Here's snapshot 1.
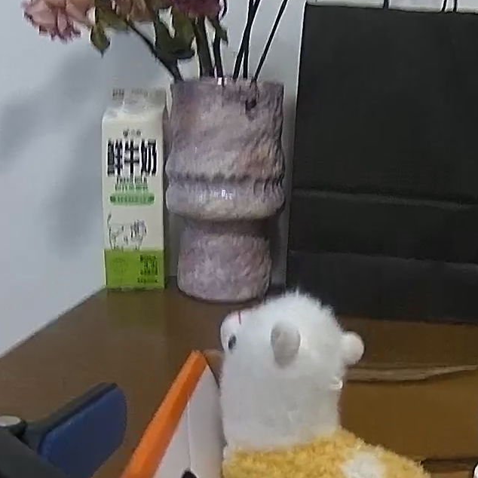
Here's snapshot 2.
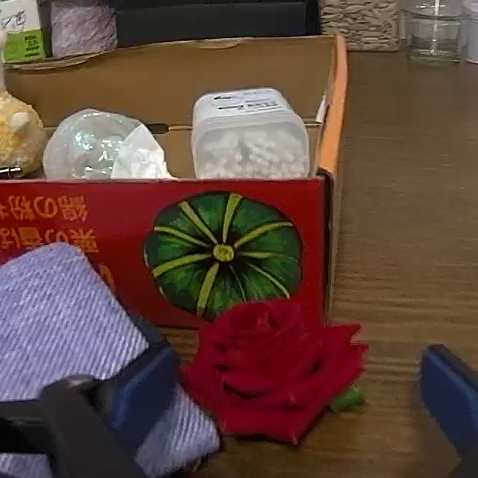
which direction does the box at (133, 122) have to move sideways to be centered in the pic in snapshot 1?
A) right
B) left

A

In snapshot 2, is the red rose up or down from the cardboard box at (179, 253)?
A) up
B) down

B

